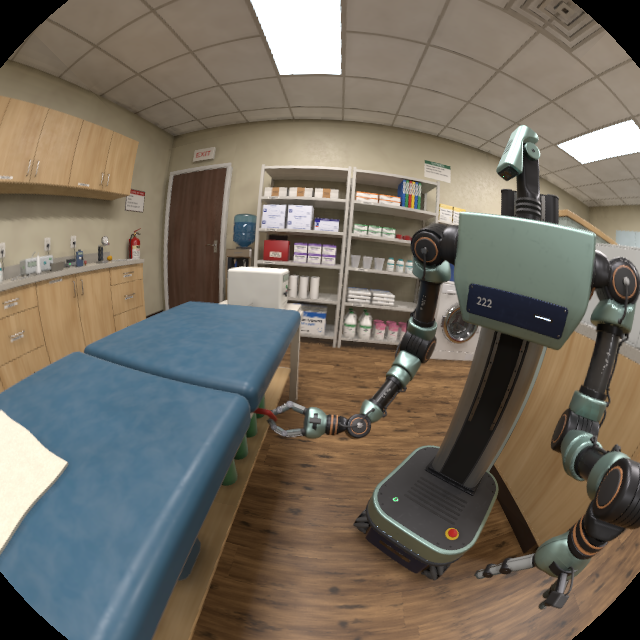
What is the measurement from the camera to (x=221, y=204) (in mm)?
2596

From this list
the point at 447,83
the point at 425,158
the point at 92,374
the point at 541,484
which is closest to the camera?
the point at 92,374

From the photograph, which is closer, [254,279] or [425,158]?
[254,279]

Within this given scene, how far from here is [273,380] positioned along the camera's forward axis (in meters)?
1.360

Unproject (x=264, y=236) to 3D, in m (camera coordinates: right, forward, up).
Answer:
(-0.666, 2.778, 1.002)

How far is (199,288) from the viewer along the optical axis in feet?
9.509

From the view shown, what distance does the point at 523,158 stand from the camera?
32.6 cm

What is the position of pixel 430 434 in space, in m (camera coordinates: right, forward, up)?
(0.684, 1.300, -0.709)

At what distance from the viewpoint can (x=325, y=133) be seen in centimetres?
237.7

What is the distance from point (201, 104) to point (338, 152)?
1753 millimetres

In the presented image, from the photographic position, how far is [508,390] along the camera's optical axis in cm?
53.9

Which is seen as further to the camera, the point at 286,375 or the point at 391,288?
the point at 391,288

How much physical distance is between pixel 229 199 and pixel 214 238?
533 mm

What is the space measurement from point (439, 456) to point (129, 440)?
0.922 m

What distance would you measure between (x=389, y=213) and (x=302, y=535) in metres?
2.853

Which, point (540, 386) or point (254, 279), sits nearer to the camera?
point (540, 386)

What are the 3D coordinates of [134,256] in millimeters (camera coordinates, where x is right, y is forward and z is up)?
(-2167, 2228, 742)

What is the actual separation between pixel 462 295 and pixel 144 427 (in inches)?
26.49

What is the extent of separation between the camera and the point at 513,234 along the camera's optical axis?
362 millimetres

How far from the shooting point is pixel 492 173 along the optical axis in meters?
2.299

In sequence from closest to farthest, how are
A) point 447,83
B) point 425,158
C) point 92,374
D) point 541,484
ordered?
point 92,374
point 541,484
point 447,83
point 425,158

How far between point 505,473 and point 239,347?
129.9 centimetres

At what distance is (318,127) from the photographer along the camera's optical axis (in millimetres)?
2357
